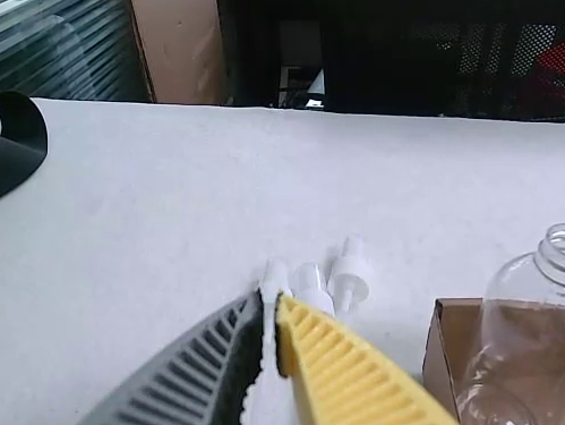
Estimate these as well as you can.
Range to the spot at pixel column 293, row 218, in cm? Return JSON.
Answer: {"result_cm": 36.8}
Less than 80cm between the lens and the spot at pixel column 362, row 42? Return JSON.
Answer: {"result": true}
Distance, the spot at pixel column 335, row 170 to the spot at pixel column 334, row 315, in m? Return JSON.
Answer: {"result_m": 0.150}
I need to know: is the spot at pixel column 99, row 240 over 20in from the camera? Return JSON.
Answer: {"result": false}
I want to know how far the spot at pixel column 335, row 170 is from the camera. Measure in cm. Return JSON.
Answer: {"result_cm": 41.3}
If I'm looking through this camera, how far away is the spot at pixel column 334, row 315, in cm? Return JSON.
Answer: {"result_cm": 29.7}
